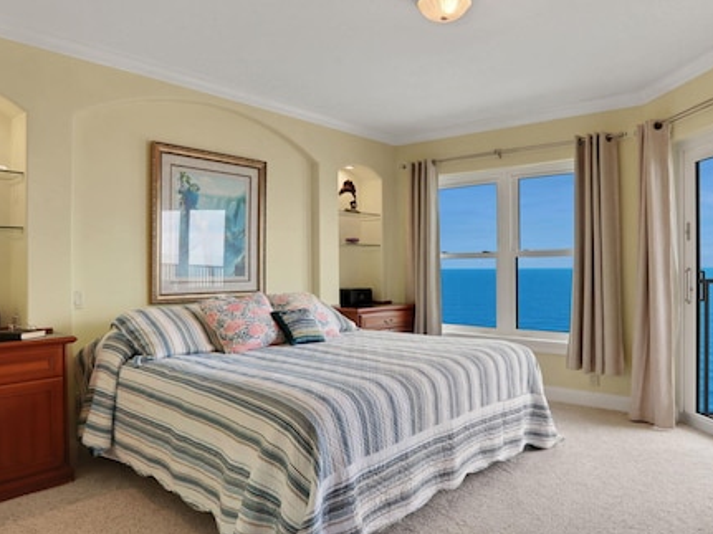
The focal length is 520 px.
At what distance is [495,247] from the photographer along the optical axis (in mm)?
5065

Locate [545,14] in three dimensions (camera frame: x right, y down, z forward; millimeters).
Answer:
(1044, -1396, 2776)

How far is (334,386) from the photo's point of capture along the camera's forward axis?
237 cm

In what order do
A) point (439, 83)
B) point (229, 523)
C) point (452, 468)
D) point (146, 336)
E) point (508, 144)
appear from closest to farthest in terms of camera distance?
point (229, 523) → point (452, 468) → point (146, 336) → point (439, 83) → point (508, 144)

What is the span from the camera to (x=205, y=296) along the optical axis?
4045mm

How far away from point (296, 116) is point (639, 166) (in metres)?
2.86

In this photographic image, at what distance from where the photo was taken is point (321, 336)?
12.2ft

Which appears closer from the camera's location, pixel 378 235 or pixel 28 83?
pixel 28 83

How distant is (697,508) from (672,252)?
1.89 meters

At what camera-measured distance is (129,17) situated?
297 cm

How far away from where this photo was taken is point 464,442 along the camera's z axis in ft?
9.12

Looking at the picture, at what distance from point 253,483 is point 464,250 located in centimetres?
374

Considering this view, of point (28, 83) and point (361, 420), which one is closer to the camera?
point (361, 420)

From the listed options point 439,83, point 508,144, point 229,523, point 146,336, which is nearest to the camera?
point 229,523

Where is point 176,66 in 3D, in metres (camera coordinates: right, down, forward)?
(-1.24, -1.39, 3.69)

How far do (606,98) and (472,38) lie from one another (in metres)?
1.70

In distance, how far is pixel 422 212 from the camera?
529 cm

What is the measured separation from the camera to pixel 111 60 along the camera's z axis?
11.4 ft

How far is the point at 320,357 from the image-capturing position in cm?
305

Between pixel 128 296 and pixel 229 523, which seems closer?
pixel 229 523

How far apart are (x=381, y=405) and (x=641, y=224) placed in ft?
8.82

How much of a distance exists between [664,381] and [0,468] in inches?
164

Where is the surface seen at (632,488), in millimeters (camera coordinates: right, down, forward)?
(1493, 1195, 2712)
